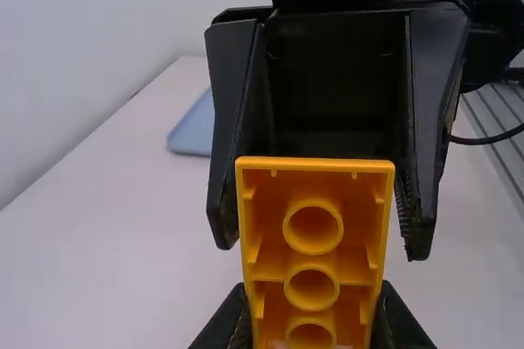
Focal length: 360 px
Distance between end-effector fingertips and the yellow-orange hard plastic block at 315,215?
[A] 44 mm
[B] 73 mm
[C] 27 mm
C
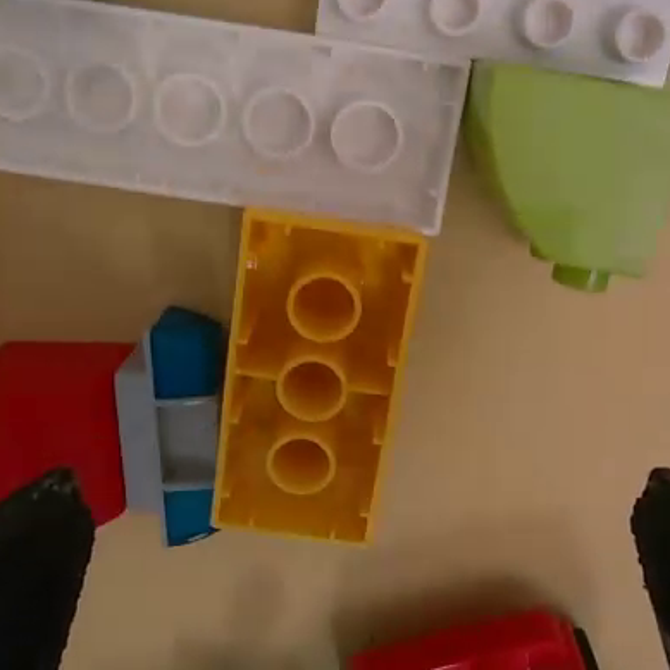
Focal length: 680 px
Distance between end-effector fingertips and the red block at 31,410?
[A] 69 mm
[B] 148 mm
A
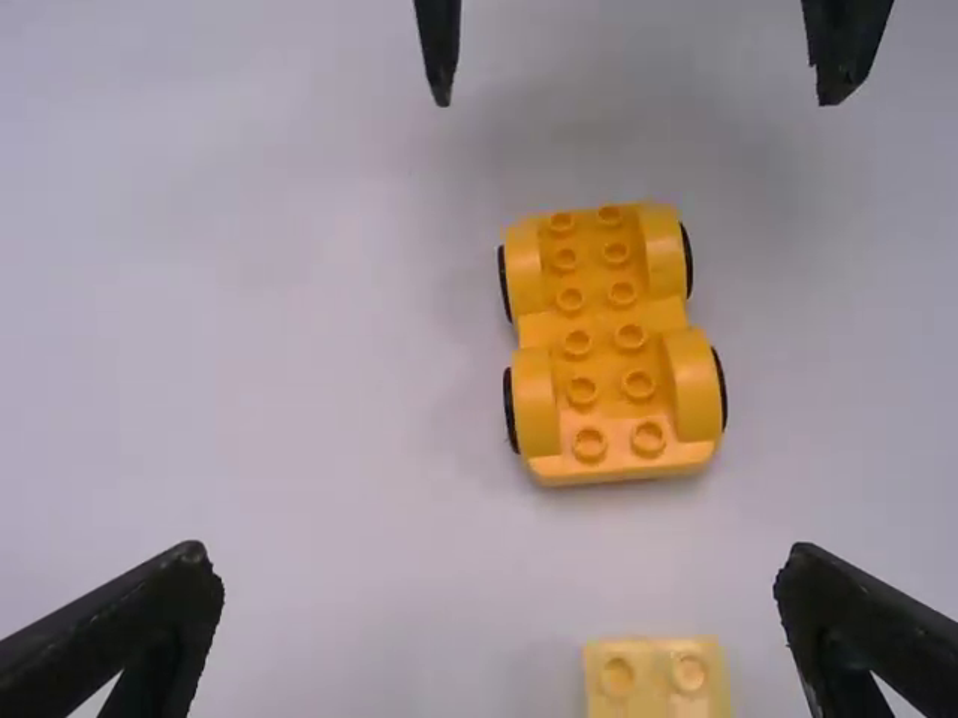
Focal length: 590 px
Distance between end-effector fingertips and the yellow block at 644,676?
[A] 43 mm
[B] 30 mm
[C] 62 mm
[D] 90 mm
C
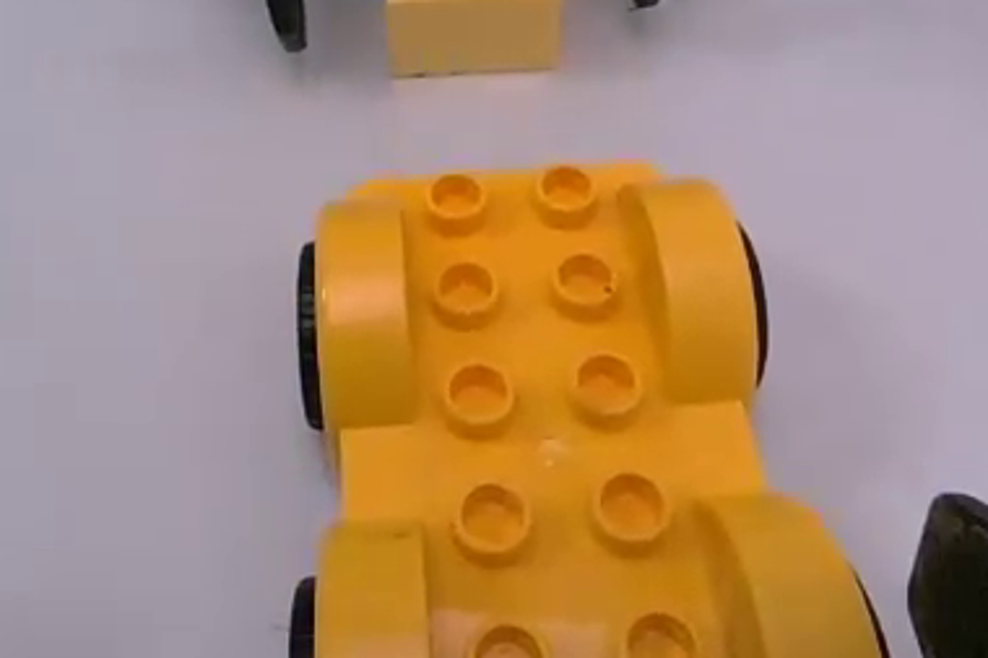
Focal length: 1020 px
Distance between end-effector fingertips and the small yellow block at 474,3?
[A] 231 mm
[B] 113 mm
B
